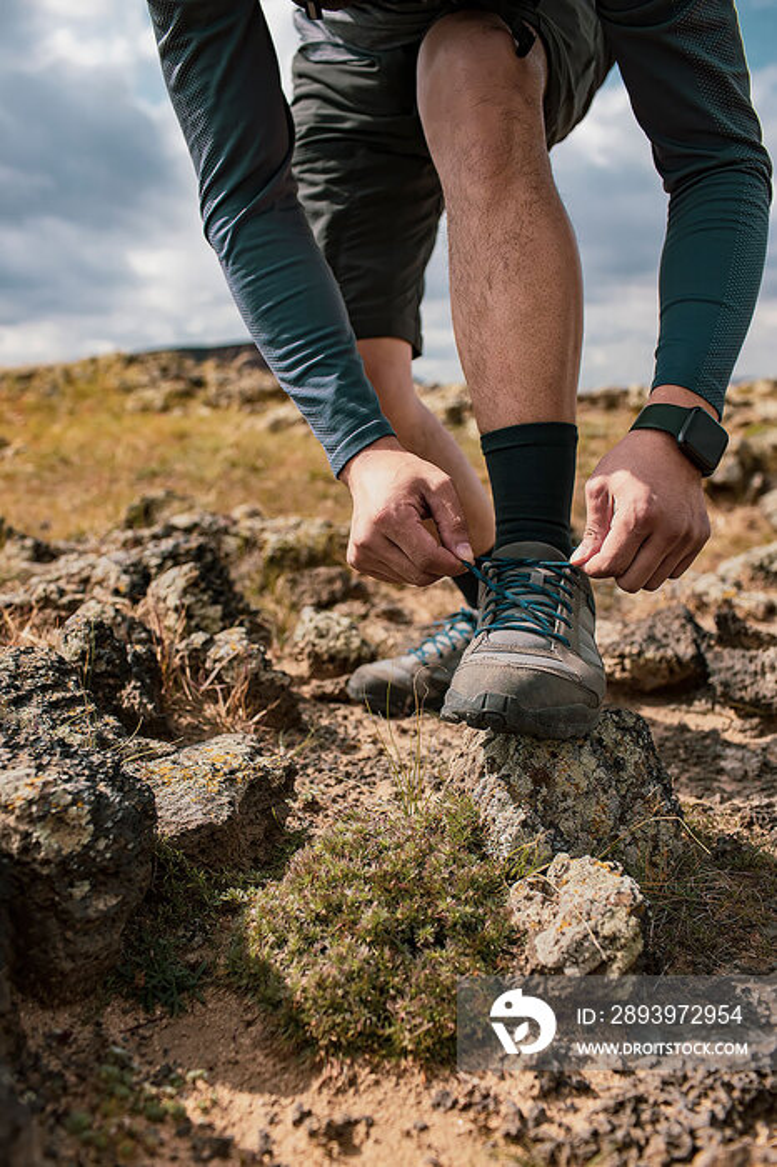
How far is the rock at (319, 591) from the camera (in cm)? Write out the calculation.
Edge pixels: (282, 596), (362, 579)
Real span ~ 35.7 cm
Span in pixels = sqrt((362 - 282)**2 + (596 - 579)**2) = 82 px
Focal length ~ 860 px
Distance from the camera = focal length * real span / span in pixels = 860 * 35.7 / 82 = 374.4 cm
